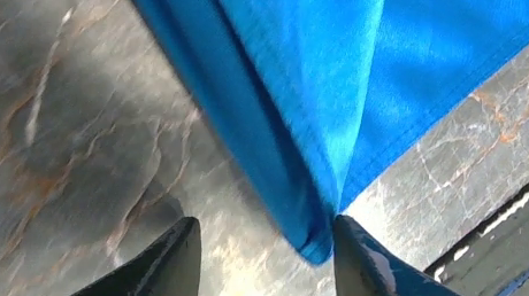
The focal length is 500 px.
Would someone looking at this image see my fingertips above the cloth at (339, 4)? No.
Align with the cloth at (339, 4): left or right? Right, no doubt.
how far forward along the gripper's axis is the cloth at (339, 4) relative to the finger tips 2.0 in from the fingertips.
